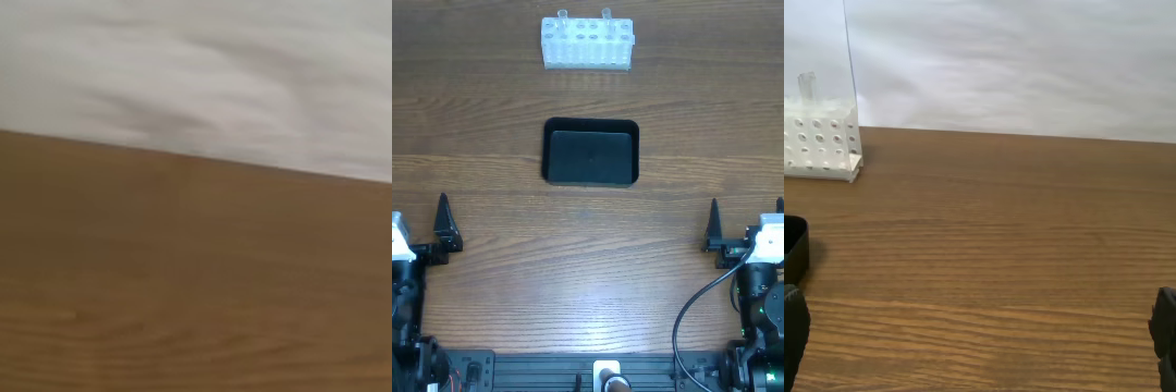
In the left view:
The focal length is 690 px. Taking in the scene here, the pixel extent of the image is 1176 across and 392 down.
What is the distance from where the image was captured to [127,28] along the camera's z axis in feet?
1.971

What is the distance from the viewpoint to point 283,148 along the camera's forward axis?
638mm

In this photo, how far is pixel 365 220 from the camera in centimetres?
56.7

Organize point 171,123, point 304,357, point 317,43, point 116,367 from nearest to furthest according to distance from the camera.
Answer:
1. point 116,367
2. point 304,357
3. point 317,43
4. point 171,123

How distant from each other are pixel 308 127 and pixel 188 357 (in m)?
0.305

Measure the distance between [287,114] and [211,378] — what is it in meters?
0.315

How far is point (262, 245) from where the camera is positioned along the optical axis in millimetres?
510

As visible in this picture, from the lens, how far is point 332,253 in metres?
0.512

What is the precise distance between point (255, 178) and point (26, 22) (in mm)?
243

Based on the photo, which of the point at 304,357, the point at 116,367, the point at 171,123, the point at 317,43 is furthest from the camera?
the point at 171,123

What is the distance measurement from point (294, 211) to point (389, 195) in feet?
0.344

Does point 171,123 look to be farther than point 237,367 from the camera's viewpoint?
Yes

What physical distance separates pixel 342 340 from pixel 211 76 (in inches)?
11.30

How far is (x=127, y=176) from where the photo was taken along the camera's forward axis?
592 millimetres

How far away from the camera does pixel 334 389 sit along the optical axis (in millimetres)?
375

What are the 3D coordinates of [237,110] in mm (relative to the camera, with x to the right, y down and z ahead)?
(38, -76, 626)

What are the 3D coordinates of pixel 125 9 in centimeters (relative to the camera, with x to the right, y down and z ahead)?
(-6.0, -15.8, 59.5)

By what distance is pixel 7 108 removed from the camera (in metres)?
0.643

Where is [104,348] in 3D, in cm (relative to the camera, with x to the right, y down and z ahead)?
(-5.2, 8.7, 38.3)

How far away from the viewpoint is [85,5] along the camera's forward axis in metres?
0.595

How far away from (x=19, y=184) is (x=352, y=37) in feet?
1.000

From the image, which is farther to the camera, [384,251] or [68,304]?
[384,251]

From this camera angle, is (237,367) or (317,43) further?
(317,43)
